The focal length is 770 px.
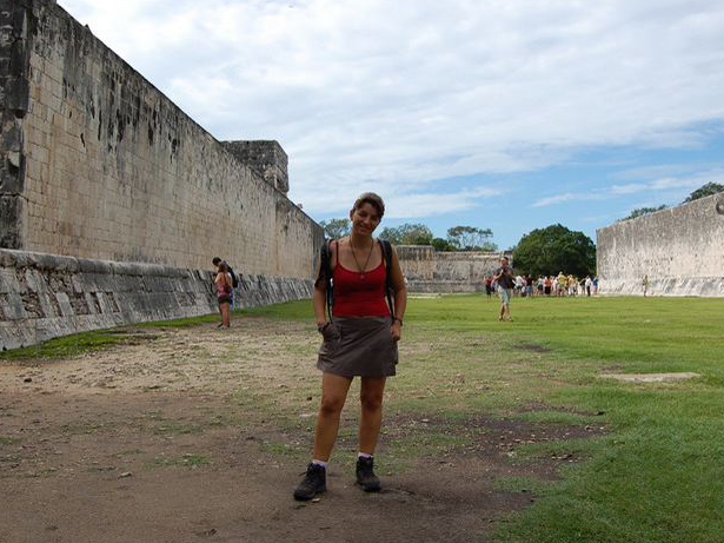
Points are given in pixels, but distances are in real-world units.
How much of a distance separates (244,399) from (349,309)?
2.37 m

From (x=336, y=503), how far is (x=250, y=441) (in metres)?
1.27

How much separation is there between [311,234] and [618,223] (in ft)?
59.3

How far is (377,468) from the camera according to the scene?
3759 mm

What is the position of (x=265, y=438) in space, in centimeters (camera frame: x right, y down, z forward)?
(-56, 96, 444)

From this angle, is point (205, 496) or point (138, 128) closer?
point (205, 496)

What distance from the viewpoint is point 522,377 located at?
21.8 ft

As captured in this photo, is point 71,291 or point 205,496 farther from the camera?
point 71,291

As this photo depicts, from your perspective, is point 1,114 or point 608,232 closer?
point 1,114

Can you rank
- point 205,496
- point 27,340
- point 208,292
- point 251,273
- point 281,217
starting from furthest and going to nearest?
point 281,217 → point 251,273 → point 208,292 → point 27,340 → point 205,496

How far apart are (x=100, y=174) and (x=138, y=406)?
320 inches

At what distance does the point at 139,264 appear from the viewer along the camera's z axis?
47.0ft

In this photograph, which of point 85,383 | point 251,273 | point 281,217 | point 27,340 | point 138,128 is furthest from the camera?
point 281,217

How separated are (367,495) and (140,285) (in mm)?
11428

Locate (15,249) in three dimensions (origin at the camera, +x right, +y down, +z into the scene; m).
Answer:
(-4.39, -0.28, 9.84)

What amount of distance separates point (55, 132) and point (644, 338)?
8595 mm

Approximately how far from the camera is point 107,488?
11.3 ft

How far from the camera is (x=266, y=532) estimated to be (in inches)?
112

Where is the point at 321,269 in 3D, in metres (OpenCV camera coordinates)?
(-0.19, -0.01, 3.74)

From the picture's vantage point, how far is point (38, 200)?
1051 cm

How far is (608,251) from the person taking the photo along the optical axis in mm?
46860

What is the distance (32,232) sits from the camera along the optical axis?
33.8 ft

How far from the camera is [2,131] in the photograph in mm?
9857
